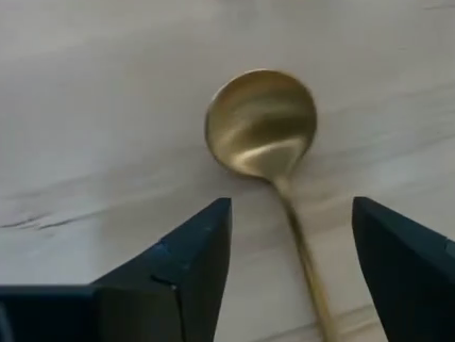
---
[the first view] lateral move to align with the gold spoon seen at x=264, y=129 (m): 0.01 to the left
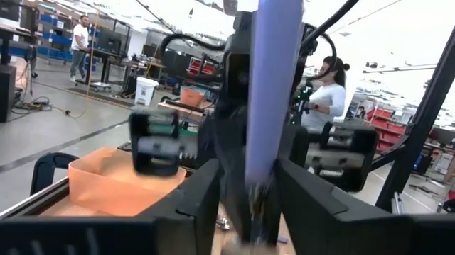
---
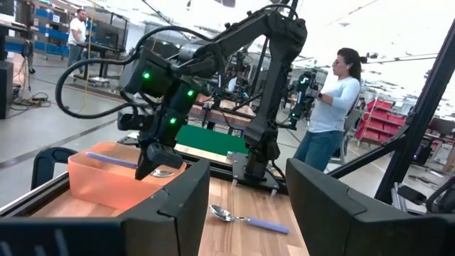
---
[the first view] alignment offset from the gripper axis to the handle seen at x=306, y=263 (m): 0.01 to the right and 0.03 down
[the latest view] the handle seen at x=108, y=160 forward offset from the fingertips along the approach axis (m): 0.32
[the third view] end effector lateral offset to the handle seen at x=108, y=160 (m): 0.26 to the left
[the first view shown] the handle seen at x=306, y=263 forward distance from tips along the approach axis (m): 0.01
